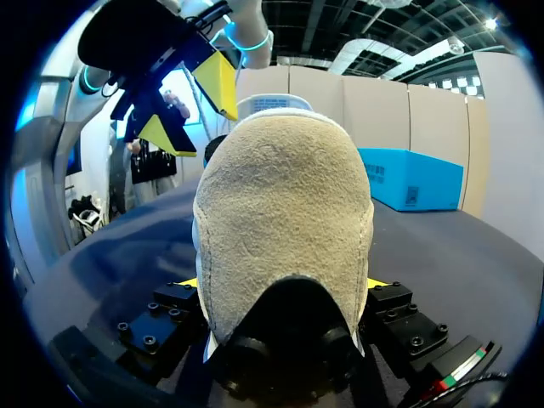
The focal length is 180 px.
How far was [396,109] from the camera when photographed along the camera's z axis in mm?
1528

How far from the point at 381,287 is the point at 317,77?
7.043 feet

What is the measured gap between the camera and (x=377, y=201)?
0.423 m

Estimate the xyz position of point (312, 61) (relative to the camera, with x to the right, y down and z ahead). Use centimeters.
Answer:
(70.2, -364.4, 326.1)

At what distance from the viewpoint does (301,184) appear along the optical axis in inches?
2.45

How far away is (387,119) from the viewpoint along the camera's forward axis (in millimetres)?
1601

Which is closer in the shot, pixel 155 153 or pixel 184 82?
pixel 155 153

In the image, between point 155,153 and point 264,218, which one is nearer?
point 264,218

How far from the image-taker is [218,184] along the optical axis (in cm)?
6.5

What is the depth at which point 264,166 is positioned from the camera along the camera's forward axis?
0.062 metres

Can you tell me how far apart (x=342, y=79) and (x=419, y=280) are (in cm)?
224.3

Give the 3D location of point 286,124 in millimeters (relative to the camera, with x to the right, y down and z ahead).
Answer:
(1, -33, 63)

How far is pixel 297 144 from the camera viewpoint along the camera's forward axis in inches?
2.45

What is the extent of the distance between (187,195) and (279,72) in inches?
71.39

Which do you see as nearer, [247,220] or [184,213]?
[247,220]

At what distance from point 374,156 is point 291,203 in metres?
0.476

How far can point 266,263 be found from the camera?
58 millimetres

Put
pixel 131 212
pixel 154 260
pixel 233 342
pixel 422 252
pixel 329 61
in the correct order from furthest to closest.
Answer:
pixel 329 61 → pixel 131 212 → pixel 422 252 → pixel 154 260 → pixel 233 342

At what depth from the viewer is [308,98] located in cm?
163.4

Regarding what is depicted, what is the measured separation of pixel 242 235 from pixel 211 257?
0.016 meters

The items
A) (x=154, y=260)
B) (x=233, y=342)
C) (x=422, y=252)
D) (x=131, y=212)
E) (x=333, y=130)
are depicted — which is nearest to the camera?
(x=233, y=342)

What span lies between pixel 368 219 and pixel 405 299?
4.6 centimetres

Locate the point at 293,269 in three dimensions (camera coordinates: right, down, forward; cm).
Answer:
(0.3, 2.0, 5.7)
